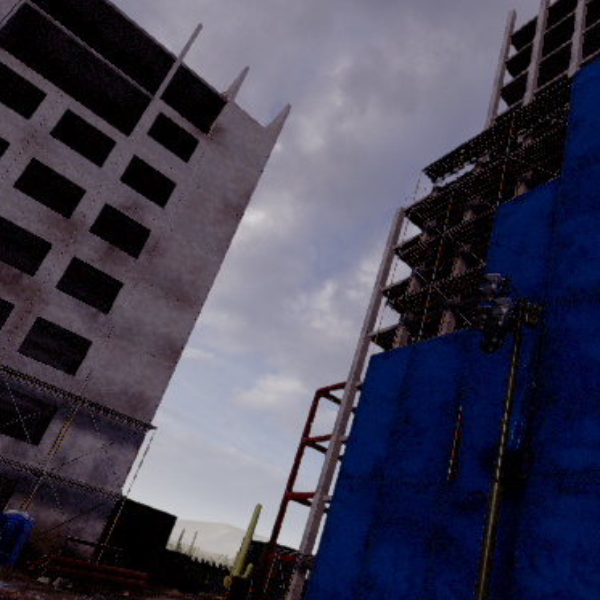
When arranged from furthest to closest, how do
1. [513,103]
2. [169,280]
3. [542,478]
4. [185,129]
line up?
1. [513,103]
2. [185,129]
3. [169,280]
4. [542,478]

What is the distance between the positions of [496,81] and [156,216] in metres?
34.6

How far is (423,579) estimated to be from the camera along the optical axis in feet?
62.7

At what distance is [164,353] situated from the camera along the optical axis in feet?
107

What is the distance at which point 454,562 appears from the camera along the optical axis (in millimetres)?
18413

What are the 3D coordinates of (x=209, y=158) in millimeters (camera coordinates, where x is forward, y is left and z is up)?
(38540, 5785, 9376)

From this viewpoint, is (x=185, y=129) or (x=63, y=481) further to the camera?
(x=185, y=129)

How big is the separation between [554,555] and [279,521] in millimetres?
21587

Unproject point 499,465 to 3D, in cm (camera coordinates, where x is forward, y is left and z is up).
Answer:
(1217, -514, -425)

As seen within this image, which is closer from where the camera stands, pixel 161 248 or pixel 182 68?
pixel 161 248

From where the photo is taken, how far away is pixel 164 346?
32.7m

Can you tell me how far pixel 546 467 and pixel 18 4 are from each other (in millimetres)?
37461

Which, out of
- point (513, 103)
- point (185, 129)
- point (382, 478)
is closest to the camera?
point (382, 478)

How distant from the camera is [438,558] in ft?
62.7

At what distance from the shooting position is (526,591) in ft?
50.8

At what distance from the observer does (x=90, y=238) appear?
32.3 metres

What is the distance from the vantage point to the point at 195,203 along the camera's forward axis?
36853mm

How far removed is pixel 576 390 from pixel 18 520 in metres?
25.0

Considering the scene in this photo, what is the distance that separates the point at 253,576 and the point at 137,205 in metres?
29.5

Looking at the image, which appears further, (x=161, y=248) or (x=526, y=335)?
(x=161, y=248)

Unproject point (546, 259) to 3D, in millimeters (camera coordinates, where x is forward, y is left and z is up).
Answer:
(23380, -11697, 1847)

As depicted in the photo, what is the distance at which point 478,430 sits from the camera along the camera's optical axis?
20743 millimetres

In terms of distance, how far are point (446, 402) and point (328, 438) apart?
1195cm
